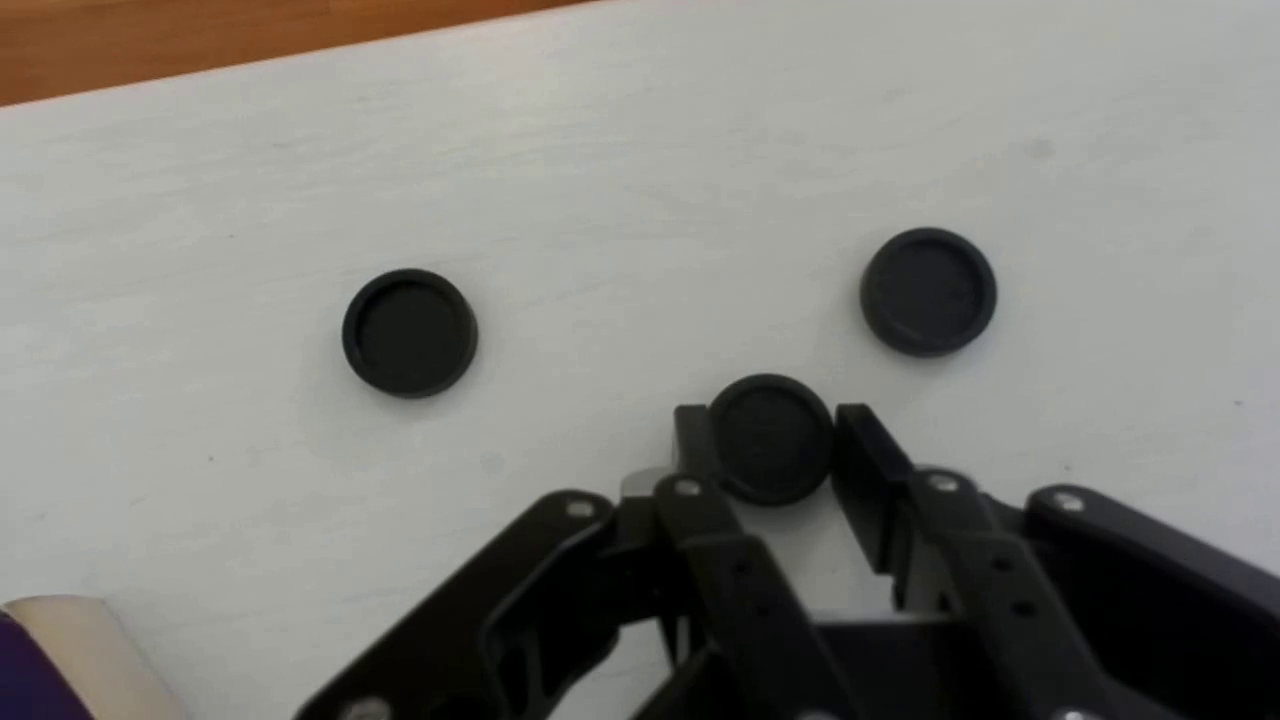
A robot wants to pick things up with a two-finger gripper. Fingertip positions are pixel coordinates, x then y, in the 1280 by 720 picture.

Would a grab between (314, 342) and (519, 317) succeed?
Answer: Yes

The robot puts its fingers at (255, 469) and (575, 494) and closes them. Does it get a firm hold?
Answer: No

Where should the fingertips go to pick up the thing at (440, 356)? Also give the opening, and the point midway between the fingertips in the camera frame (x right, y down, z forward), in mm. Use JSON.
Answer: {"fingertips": [[352, 428], [478, 249]], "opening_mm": 54, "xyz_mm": [-57, -7, 182]}

